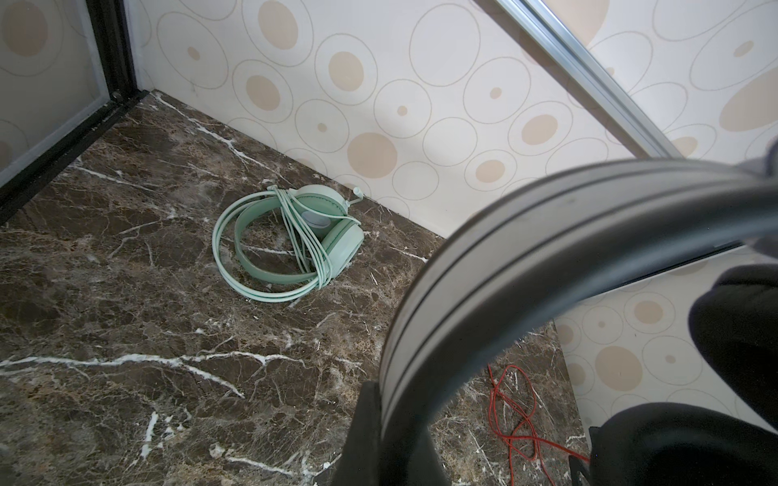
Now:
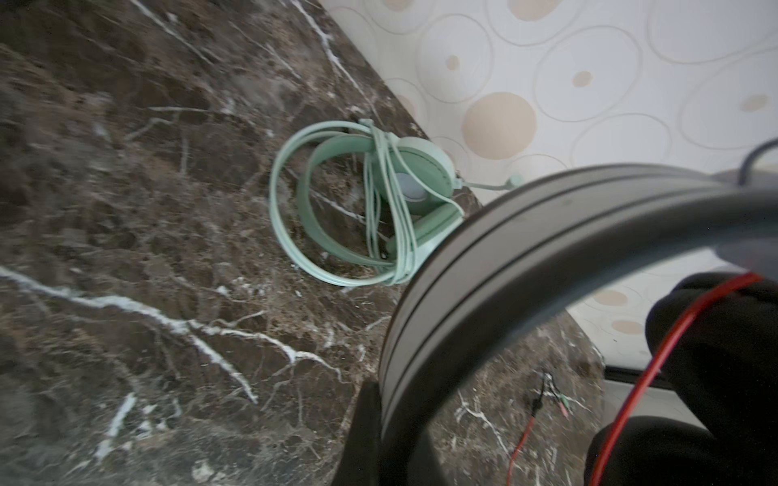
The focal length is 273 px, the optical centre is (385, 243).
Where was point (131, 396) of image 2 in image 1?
[155, 414]
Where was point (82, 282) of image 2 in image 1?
[104, 352]
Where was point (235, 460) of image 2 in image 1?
[238, 438]
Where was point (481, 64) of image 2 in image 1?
[339, 122]
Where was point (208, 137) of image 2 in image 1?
[163, 237]
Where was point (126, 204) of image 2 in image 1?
[120, 297]
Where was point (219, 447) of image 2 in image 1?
[225, 432]
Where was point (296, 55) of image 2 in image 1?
[211, 162]
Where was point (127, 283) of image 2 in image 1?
[133, 344]
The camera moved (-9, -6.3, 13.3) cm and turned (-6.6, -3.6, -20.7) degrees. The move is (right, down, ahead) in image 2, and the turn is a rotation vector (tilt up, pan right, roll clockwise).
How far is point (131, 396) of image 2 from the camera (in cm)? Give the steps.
Match in image 1: (155, 414)
Lens distortion: small, but non-square pixels can throw off triangulation
Estimated depth ≈ 20.3 cm
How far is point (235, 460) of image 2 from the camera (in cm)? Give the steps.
Match in image 1: (238, 438)
Lens distortion: small, but non-square pixels can throw off triangulation
Estimated depth ≈ 23.3 cm
